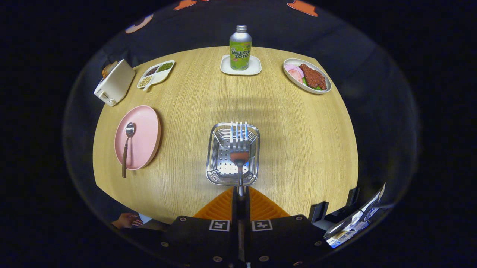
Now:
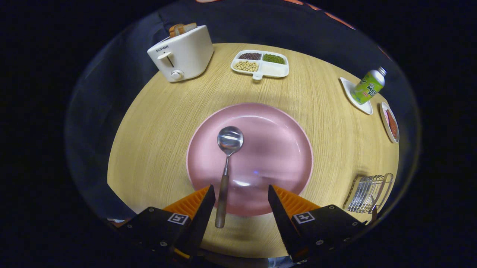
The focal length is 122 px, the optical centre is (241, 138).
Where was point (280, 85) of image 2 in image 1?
[161, 86]
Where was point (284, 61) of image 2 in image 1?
[171, 66]
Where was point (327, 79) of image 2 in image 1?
[207, 63]
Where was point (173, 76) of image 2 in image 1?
[110, 103]
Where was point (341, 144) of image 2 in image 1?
[199, 112]
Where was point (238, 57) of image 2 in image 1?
[144, 75]
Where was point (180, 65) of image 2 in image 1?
[111, 96]
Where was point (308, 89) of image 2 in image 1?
[180, 81]
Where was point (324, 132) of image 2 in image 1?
[182, 108]
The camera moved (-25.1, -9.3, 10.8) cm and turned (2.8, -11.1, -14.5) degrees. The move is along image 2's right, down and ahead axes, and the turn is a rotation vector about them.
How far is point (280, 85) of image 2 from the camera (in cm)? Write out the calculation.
In image 1: (161, 86)
Lens distortion: too large to triangulate
Depth by eye ≈ 26.7 cm
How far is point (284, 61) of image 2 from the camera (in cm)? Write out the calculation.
In image 1: (171, 66)
Lens distortion: too large to triangulate
Depth by eye ≈ 29.0 cm
